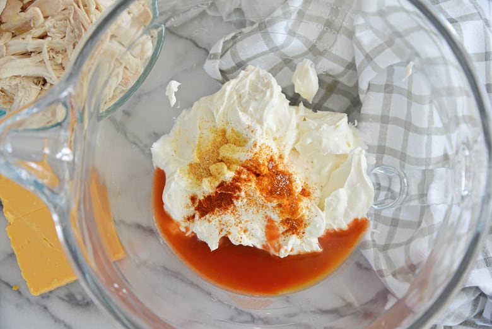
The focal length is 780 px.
Prompt: Give the depth of the ground spice powder at pixel (250, 179) relative to the camera. Give it in inches. A rough figure will do.
Response: About 17 inches.

Prompt: What distance separates the white creamy swirl at pixel (242, 142) from the camera? Give it in inches. A rough figure will do.
Response: About 17 inches.

Prompt: What's the distance from my viewpoint to the orange buffalo sauce at pixel (255, 259)? Give it in inches. A rough figure will do.
Response: About 18 inches.

Prompt: Depth reading at the point at (467, 199)? Give it in inches. A rough figure will do.
Response: About 16 inches.

Prompt: Where along the depth axis is the point at (444, 110), counting from the camera? Give it in inches. A rough figure will do.
Response: About 17 inches.

Prompt: Can you tell how far the point at (107, 19) is from the camera? Give it in inches. A rough figure will do.
Response: About 16 inches.

Prompt: What distance is the point at (187, 252) from the camera at? Give it in inches. A rough figure will do.
Response: About 18 inches.

